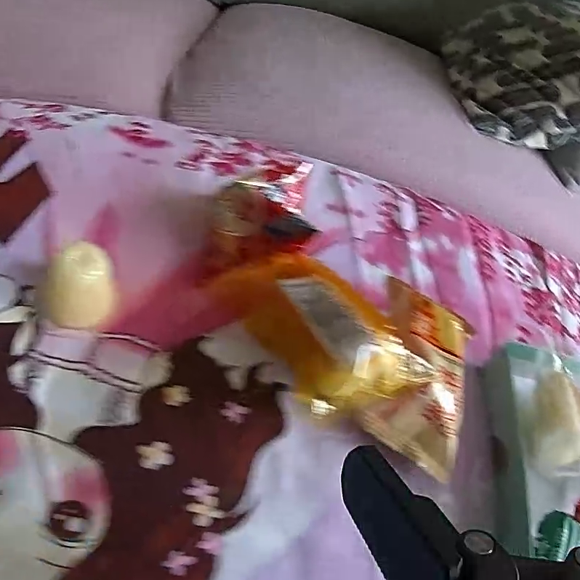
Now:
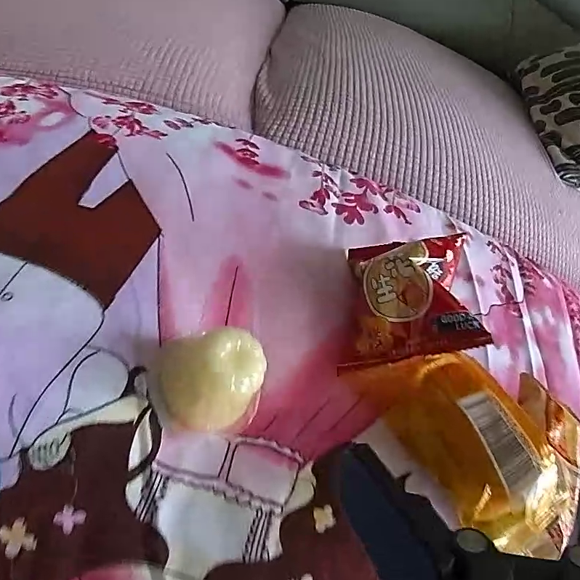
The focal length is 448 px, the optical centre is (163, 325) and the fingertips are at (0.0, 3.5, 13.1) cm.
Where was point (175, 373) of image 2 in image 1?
[47, 282]
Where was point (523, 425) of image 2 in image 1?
[357, 303]
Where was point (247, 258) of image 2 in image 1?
[121, 206]
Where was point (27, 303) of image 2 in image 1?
out of view
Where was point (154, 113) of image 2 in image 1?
[64, 110]
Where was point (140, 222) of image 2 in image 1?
[38, 189]
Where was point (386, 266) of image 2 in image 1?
[224, 192]
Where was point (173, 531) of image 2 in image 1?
[45, 402]
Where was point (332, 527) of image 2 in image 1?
[187, 403]
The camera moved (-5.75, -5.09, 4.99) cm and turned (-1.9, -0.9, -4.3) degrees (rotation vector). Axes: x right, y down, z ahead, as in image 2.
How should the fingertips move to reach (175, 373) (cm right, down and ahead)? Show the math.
Same point in image 1: (47, 282)
Lens distortion: small
With the camera's turn undone = (47, 282) rotated by (1.9, 0.9, 4.3) degrees = (58, 259)
Parallax in x = 58 − 175 = -117 px
Pixels from centre = 58 − 163 = -105 px
Depth = (focal length × move right − pixels from centre × move ahead) ÷ parallax = (448 × (-5.75) − (-105) × 4.99) ÷ (-117) = (-2576 − (-523.95)) ÷ (-117) = -2052.05 ÷ (-117) = 17.5 cm
Right of the camera = (x − centre x) × depth ÷ focal length = (175 − 163) × 17.5 ÷ 448 = 0.5 cm
Down from the camera = (y − centre y) × depth ÷ focal length = (373 − 325) × 17.5 ÷ 448 = 1.9 cm
Offset = (right, down, depth) − fingertips = (0.5, 1.9, 17.5) − (0.0, 3.5, 13.1) = (0.5, -1.6, 4.4) cm
Would the fingertips close on that exact spot? no
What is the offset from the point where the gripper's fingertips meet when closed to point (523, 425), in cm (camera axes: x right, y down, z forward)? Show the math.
Same point in image 1: (357, 303)
Lens distortion: too large to triangulate
Depth ≈ 13.6 cm
Right of the camera ≈ 14.7 cm
Down from the camera ≈ 4.1 cm
Offset = (right, down, depth) − fingertips = (14.7, 4.1, 13.6) − (0.0, 3.5, 13.1) = (14.7, 0.6, 0.5) cm
Would the fingertips close on that exact spot? no
